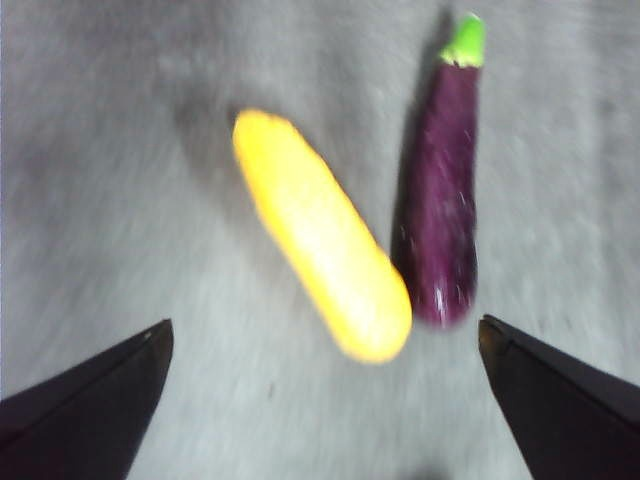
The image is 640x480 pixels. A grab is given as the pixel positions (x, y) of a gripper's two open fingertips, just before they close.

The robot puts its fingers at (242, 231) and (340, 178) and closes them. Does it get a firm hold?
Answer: Yes

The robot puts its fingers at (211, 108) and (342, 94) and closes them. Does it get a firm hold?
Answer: No

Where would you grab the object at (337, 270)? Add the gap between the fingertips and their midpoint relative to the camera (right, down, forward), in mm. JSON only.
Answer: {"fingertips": [[264, 266], [358, 206]], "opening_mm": 63, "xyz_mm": [-7, -3, 244]}

